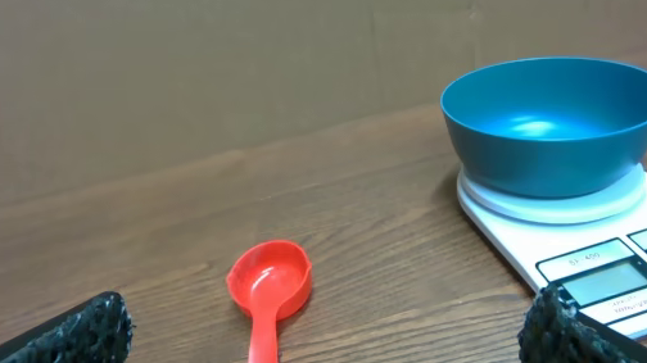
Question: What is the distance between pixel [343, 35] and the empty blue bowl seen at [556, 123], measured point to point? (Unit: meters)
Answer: Measured in 3D, the distance from pixel [343, 35] to the empty blue bowl seen at [556, 123] is 0.299 meters.

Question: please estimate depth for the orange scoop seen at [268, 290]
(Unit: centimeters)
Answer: The distance between the lens and the orange scoop seen at [268, 290] is 33.4 centimeters.

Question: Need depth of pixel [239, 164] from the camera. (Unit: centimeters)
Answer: Pixel [239, 164] has a depth from the camera of 56.4 centimeters.

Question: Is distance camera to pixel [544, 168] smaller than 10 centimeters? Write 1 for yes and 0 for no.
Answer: 0

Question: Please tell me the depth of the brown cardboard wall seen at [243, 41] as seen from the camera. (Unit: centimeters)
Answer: The camera sees the brown cardboard wall seen at [243, 41] at a depth of 55.1 centimeters.

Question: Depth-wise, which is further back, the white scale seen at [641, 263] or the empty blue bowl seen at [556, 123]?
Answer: Checking the white scale seen at [641, 263] against the empty blue bowl seen at [556, 123], the farther from the camera turns out to be the empty blue bowl.

